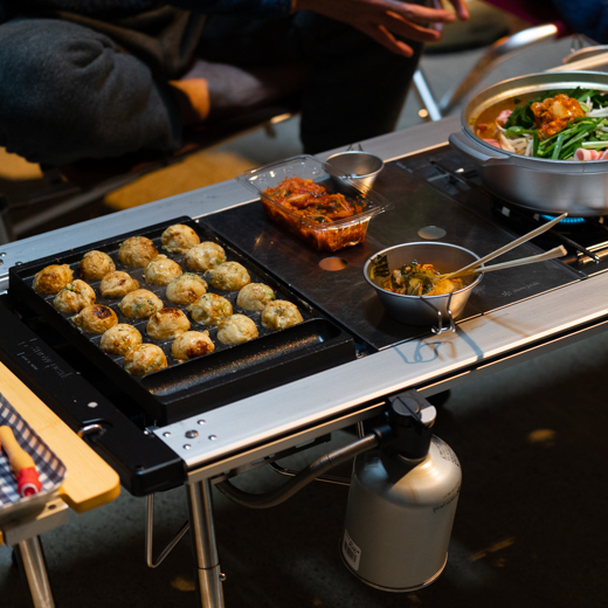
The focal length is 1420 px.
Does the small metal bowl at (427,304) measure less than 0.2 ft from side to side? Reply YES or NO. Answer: NO
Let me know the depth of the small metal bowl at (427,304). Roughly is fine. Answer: ~5 ft
